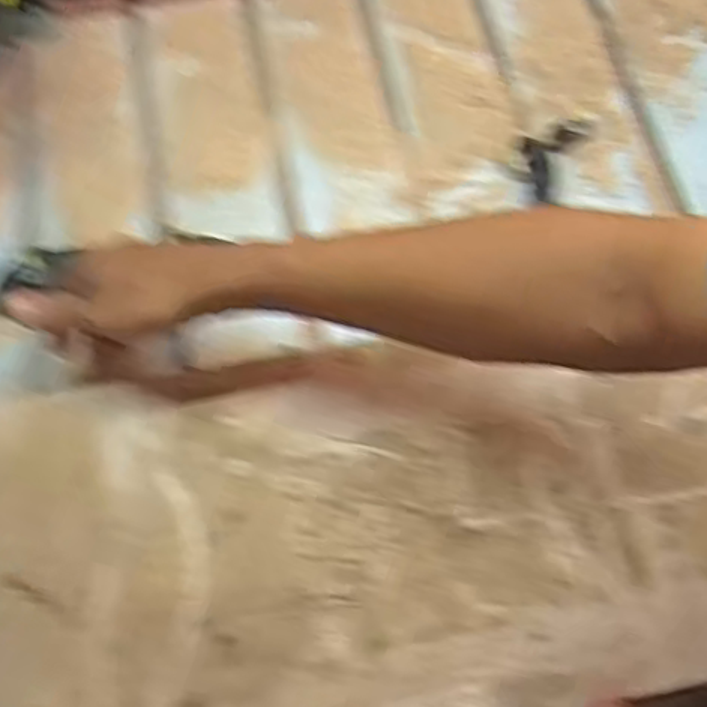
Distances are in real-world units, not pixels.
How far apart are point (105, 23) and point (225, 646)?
22.38 inches

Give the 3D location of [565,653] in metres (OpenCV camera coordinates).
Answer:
(0.127, 0.181, 0.504)

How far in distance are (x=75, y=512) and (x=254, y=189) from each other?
29.7 cm

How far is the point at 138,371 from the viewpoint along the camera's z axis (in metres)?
0.609

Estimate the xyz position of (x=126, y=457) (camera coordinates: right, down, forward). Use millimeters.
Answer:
(-147, 68, 571)

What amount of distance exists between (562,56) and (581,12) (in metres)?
0.066

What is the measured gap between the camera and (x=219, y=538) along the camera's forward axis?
549 millimetres

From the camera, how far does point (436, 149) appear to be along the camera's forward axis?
2.350 ft

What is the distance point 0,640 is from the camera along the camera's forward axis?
1.756ft

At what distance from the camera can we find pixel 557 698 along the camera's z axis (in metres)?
0.495

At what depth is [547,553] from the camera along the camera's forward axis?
532mm

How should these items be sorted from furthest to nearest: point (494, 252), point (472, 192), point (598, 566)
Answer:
point (472, 192), point (598, 566), point (494, 252)

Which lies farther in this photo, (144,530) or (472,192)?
(472,192)

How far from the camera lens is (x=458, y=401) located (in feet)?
1.885

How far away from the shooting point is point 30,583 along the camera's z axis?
54.5 centimetres

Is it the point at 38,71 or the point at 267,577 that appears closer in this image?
the point at 267,577

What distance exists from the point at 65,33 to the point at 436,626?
23.74 inches

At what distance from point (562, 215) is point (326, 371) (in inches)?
8.54

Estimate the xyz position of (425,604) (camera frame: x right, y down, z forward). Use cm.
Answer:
(4.5, 15.5, 52.4)

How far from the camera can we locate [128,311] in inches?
19.93

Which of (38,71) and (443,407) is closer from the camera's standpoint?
(443,407)

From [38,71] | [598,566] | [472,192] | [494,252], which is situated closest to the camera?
[494,252]

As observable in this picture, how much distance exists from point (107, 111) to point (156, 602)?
43.2 cm
